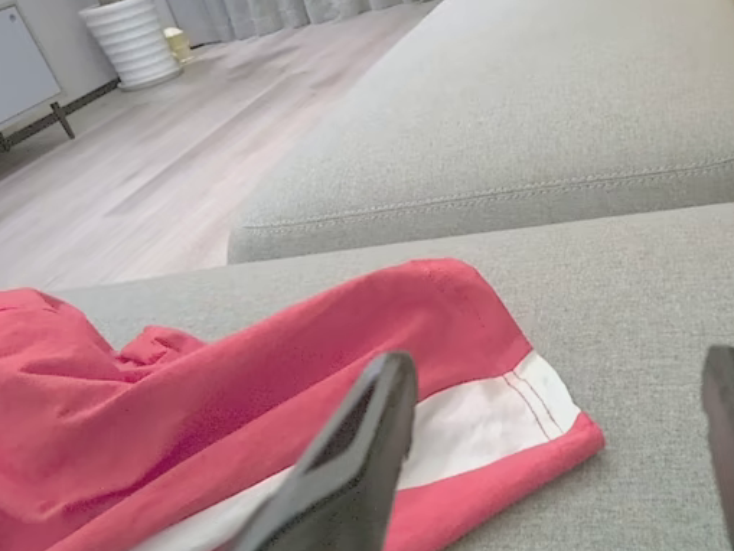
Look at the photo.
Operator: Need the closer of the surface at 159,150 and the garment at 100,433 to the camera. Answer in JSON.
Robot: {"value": "garment at 100,433"}
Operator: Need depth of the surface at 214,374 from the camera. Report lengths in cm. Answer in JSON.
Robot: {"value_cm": 26.5}
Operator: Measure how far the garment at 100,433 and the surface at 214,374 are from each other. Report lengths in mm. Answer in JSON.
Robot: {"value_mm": 41}
